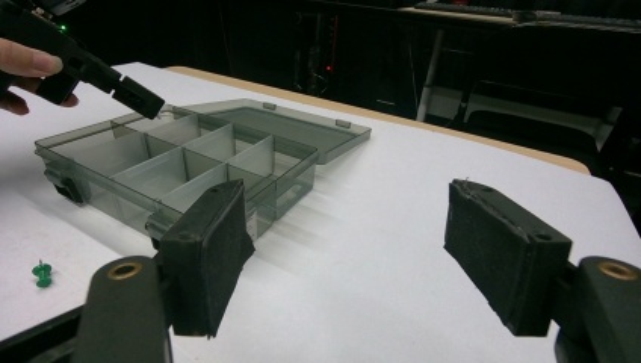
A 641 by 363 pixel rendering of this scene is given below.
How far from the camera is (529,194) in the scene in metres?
0.328

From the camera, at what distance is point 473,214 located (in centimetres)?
8.6

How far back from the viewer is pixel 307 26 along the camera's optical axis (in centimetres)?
177.4

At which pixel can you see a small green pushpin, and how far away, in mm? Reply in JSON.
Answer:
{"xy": [43, 273], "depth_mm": 198}

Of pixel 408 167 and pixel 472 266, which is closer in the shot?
pixel 472 266

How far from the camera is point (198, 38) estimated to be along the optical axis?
1.372 meters

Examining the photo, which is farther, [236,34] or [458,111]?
[236,34]

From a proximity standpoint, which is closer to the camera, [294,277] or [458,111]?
[294,277]

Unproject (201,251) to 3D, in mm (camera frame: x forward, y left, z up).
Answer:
(67, 24, -14)

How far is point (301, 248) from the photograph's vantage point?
240mm

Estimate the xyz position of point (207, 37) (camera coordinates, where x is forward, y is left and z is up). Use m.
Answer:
(1.409, 0.483, 0.621)

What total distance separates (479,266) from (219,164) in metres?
0.211

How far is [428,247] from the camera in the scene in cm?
25.0

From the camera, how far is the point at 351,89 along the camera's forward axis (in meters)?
2.009

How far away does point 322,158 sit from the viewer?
330 mm

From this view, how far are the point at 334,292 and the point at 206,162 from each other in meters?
0.148

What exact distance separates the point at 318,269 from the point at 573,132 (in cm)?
131.2

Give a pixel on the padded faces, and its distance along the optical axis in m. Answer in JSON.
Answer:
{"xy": [206, 251], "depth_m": 0.069}

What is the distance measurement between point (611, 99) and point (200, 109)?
3.200ft
